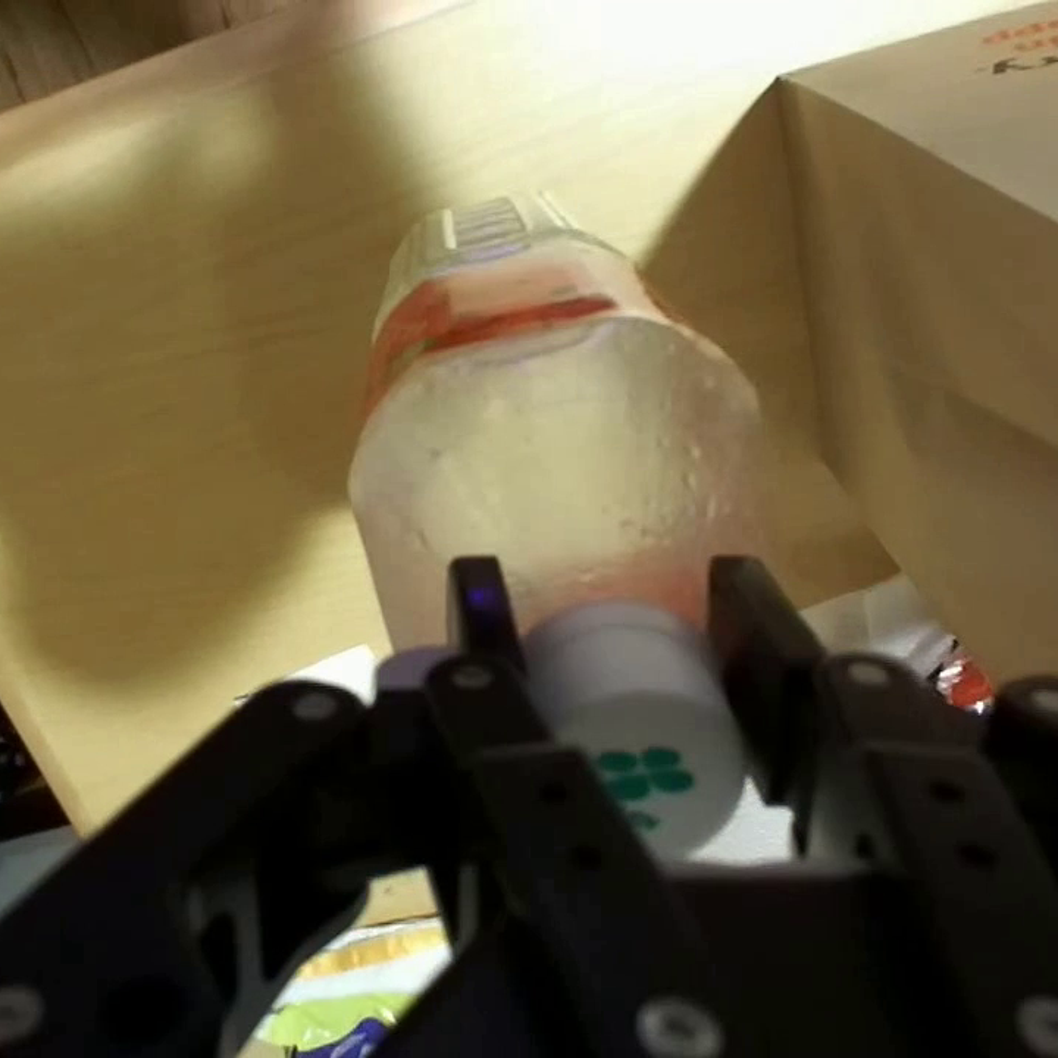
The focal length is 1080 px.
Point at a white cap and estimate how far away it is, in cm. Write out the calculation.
Location: (625, 673)
Edges: (567, 611), (732, 812)
Size in the image = sqrt((732 - 567)^2 + (812 - 611)^2) = 260 px
Real size: about 3.7 cm
Distance = focal length * real size / size in the image = 1080 * 3.7 / 260 = 15.4 cm
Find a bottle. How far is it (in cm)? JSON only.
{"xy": [560, 431], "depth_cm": 18.0}
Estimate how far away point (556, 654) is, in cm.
15.5
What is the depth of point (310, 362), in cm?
59.5
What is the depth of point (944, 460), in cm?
42.5
